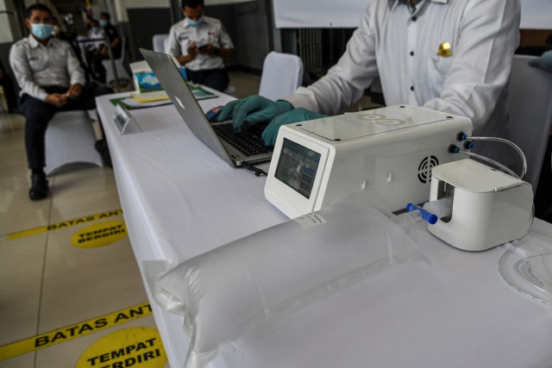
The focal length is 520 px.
i need the depth for the white medical device at pixel (x=361, y=159)
[A] 72cm
[B] 48cm
Answer:
A
Check whether the green latex glove at pixel (x=253, y=110) lies at a greater depth than the silver laptop.
[A] No
[B] Yes
Answer:
B
From the camera, how far is the spot at pixel (x=293, y=250)?
[A] 64cm
[B] 134cm
Answer:
A
Measure how much further back the spot at pixel (x=68, y=307) is relative to the spot at pixel (x=485, y=27).
[A] 11cm
[B] 20cm
[C] 7cm
[D] 34cm
Answer:
D
What's the depth of the spot at pixel (x=504, y=48) in this frame?
[A] 101cm
[B] 166cm
Answer:
A
What distance separates the white medical device at pixel (x=361, y=159) from the silver laptop at pixel (x=200, y=122)?
[A] 52cm
[B] 34cm
Answer:
B
Judging from the image, how far is the green latex glove at pixel (x=253, y=110) from the spot at pixel (x=293, y=250)?
[A] 108cm
[B] 52cm
[C] 36cm
[D] 75cm
Answer:
B
